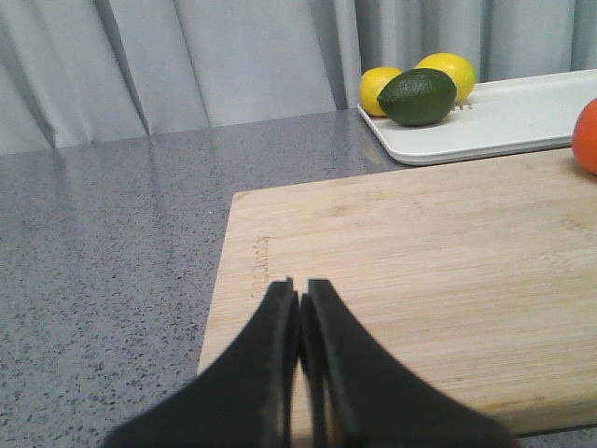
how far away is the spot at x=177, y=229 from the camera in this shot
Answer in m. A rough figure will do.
0.36 meters

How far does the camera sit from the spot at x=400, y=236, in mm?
277 millimeters

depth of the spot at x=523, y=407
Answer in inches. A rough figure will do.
6 inches

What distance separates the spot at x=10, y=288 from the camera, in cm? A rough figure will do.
31 centimeters

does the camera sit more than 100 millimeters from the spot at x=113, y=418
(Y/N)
Y

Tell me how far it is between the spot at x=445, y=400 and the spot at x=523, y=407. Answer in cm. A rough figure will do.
12 centimeters

